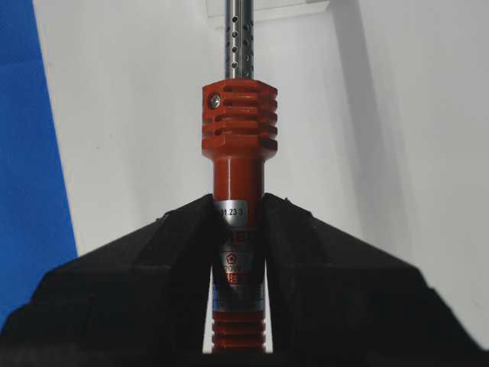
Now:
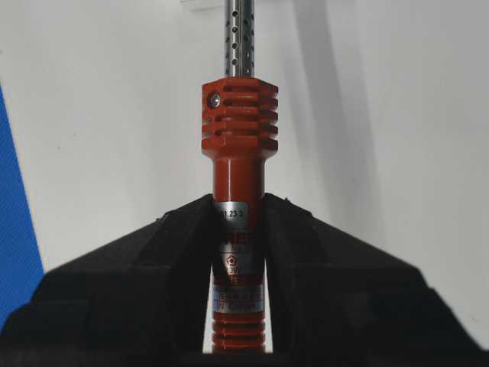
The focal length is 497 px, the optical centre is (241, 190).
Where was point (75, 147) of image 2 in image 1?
[113, 150]
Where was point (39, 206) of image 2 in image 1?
[78, 204]
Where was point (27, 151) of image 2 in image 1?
[69, 154]
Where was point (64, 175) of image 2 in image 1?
[102, 175]
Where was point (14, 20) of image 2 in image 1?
[63, 38]
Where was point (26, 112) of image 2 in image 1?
[70, 118]
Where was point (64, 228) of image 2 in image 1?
[101, 224]
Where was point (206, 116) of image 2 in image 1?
on the gripper
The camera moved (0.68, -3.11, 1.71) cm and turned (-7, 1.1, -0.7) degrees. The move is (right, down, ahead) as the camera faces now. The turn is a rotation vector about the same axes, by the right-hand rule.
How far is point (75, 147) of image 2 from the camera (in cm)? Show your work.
In image 1: (113, 150)
Lens distortion: small
Corrected for the turn = (113, 150) rotated by (7, -1.1, 0.7) degrees = (101, 86)
Parallax in y = 86 - 147 = -61 px
Pixels from centre = 86 - 190 = -104 px
Depth = (focal length · move down - pixels from centre · move ahead) / parallax = (497 · (-3.11) - (-104) · 1.71) / (-61) = (-1545.67 - (-177.84)) / (-61) = -1367.83 / (-61) = 22.4 cm
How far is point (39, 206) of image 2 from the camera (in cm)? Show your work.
In image 1: (78, 204)
Lens distortion: small
Corrected for the turn = (78, 204) rotated by (7, -1.1, 0.7) degrees = (67, 141)
Parallax in y = 141 - 206 = -65 px
Pixels from centre = 141 - 190 = -49 px
Depth = (focal length · move down - pixels from centre · move ahead) / parallax = (497 · (-3.11) - (-49) · 1.71) / (-65) = (-1545.67 - (-83.79)) / (-65) = -1461.88 / (-65) = 22.5 cm
